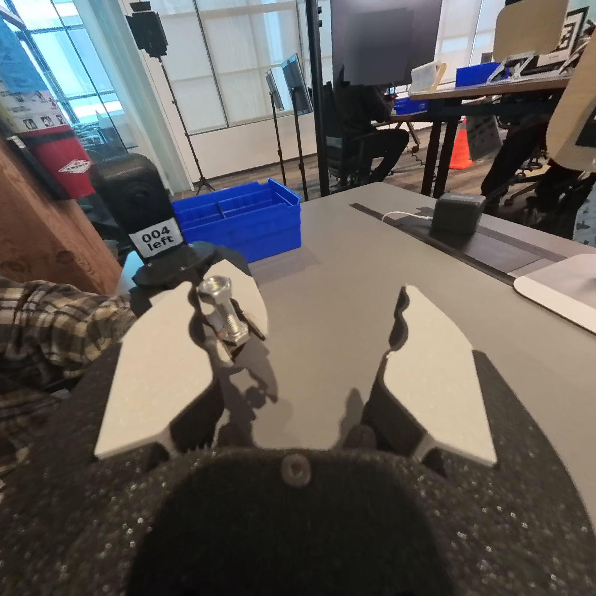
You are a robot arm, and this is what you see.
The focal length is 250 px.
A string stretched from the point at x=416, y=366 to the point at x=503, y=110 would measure 2.05 meters.
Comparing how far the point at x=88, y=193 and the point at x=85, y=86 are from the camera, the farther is the point at x=85, y=86.
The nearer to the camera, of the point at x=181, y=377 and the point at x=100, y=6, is the point at x=181, y=377.
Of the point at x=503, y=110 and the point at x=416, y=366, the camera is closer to the point at x=416, y=366.
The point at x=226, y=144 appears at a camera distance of 4.34 meters.
